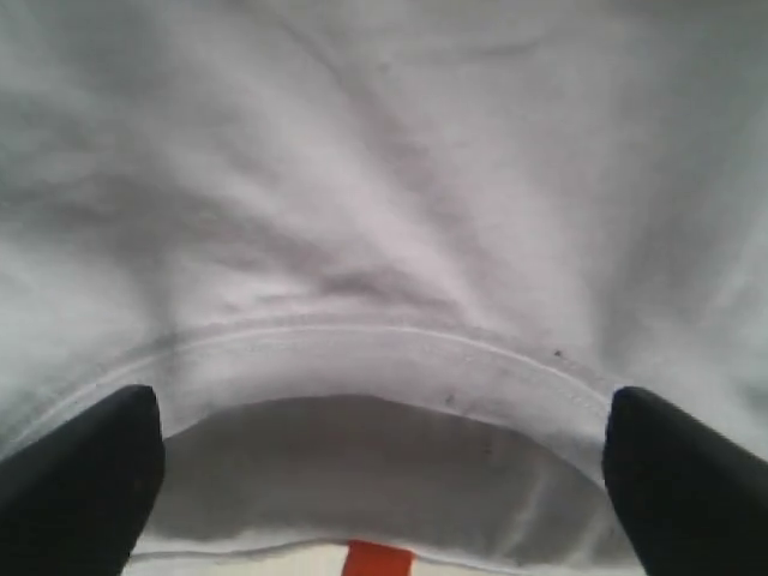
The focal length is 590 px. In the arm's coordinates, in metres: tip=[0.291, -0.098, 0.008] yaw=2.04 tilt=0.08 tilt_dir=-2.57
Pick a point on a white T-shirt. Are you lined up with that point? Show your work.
White T-shirt: pixel (430, 207)
Going straight down, the gripper lands at: (379, 353)
Gap right in the image ≈ 0.011 m
Gap up in the image ≈ 0.038 m
Image right, in the arm's axes = (cos(yaw), sin(yaw)) = (cos(2.04), sin(2.04)) = (-0.452, 0.892)
Image up, in the arm's axes = (-sin(yaw), cos(yaw)) = (-0.892, -0.452)
Move = gap right × image right + gap up × image up = 0.011 × (-0.452, 0.892) + 0.038 × (-0.892, -0.452) = (-0.039, -0.007) m
New position = tip + move = (0.291, -0.098) + (-0.039, -0.007) = (0.252, -0.105) m
Length of the move = √((-0.039)² + (-0.007)²) = 0.040 m
Lined up (within 0.02 m)? 0.040 ≥ 0.02, so no
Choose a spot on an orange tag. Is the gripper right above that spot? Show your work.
Orange tag: pixel (369, 558)
Going straight down, the gripper lands at: (379, 353)
Gap right in the image ≈ -0.002 m
Gap up in the image ≈ -0.056 m
Image right, in the arm's axes = (cos(yaw), sin(yaw)) = (cos(2.04), sin(2.04)) = (-0.452, 0.892)
Image up, in the arm's axes = (-sin(yaw), cos(yaw)) = (-0.892, -0.452)
Move = gap right × image right + gap up × image up = -0.002 × (-0.452, 0.892) + (-0.056) × (-0.892, -0.452) = (0.051, 0.024) m
New position = tip + move = (0.291, -0.098) + (0.051, 0.024) = (0.342, -0.074) m
Length of the move = √(0.051² + 0.024²) = 0.056 m
Lined up (within 0.02 m)? 0.056 ≥ 0.02, so no
